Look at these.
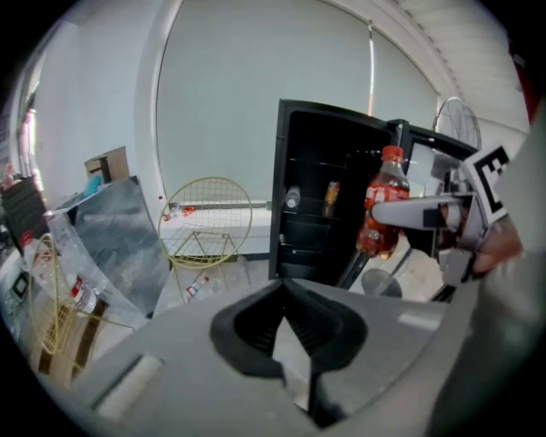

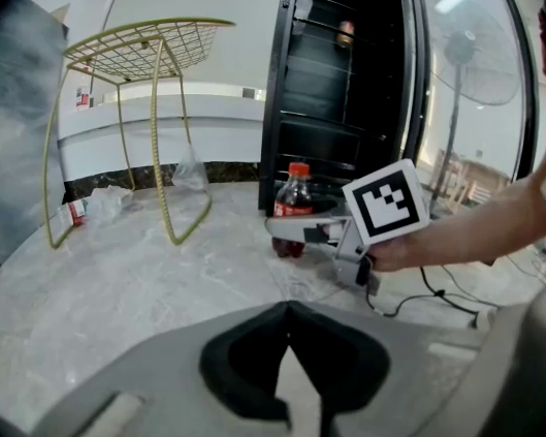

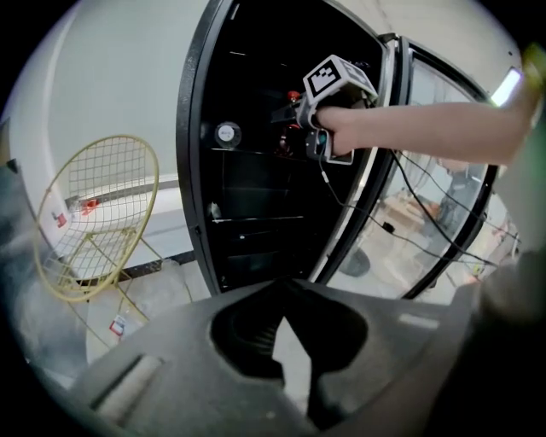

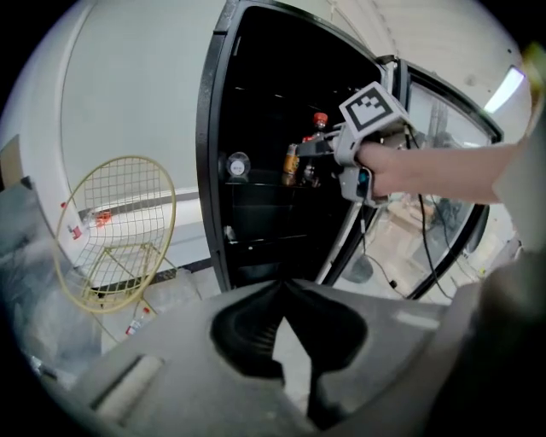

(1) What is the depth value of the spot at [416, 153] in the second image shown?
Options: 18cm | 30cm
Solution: 30cm
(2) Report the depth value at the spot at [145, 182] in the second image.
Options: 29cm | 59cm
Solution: 59cm
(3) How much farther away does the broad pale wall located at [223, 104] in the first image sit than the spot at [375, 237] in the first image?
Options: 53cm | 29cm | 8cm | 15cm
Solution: 53cm
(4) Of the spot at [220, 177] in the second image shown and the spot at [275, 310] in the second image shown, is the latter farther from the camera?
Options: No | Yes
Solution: No
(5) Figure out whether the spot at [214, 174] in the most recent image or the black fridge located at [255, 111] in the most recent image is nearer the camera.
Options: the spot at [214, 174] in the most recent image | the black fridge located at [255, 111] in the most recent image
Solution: the spot at [214, 174] in the most recent image
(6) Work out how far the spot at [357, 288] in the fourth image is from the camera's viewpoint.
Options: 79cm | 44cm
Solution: 79cm
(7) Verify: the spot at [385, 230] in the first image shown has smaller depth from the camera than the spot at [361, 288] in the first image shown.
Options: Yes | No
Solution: Yes
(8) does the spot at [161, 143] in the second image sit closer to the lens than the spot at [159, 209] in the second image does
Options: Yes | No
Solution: No
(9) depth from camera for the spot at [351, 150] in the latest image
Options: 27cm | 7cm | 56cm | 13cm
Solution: 13cm
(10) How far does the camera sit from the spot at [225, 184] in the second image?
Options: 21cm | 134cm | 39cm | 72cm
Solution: 72cm
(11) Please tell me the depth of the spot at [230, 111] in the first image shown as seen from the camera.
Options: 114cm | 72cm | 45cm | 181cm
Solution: 72cm
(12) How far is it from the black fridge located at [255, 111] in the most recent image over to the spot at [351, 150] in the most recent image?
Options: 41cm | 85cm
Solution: 41cm
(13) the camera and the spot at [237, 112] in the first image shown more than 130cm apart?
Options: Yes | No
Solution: No
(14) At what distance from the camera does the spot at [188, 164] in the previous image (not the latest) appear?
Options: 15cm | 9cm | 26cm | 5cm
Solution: 15cm
